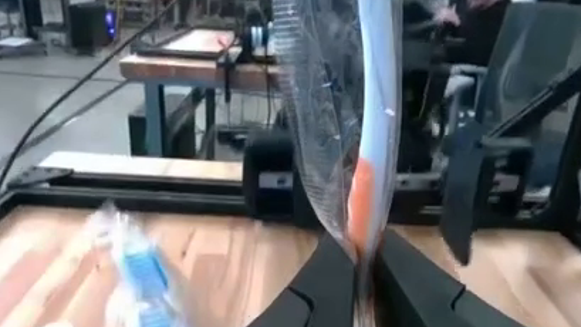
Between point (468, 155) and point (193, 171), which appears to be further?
point (193, 171)

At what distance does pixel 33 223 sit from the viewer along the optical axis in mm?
570

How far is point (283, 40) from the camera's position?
0.106 meters

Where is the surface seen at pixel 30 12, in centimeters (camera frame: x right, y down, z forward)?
(-282.0, -164.4, 522.4)

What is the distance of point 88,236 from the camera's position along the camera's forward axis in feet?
1.804

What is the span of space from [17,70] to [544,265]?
5426 mm

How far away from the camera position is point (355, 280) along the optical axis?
0.079 m

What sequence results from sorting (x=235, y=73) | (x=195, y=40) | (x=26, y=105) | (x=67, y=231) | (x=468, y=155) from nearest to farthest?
(x=468, y=155) < (x=67, y=231) < (x=235, y=73) < (x=195, y=40) < (x=26, y=105)

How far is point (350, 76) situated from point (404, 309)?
5.4 cm

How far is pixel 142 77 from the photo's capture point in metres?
1.609

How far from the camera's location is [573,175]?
58.5 cm

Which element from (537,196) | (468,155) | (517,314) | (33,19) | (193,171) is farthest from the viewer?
(33,19)

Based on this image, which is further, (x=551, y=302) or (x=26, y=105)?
(x=26, y=105)

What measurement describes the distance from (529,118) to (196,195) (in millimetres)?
444

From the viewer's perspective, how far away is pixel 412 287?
0.240ft

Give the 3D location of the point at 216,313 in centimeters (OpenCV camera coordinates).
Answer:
(-6.9, 14.3, 43.7)

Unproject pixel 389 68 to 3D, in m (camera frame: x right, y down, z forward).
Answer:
(0.022, -0.021, 0.102)

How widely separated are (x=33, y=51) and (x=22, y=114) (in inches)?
79.95

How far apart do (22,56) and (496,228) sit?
5874 millimetres

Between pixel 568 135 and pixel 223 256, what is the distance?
46.9 cm

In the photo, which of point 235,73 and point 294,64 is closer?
point 294,64

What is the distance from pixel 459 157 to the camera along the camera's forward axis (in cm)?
28.6

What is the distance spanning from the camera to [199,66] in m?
1.603
